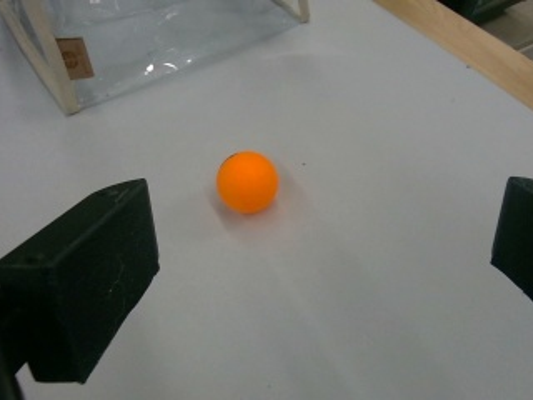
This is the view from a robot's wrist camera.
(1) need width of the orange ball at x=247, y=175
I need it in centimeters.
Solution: 3.7 cm.
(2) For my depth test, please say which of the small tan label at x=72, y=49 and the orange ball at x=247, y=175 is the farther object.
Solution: The small tan label.
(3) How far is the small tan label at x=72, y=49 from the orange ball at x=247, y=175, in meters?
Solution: 0.173 m.
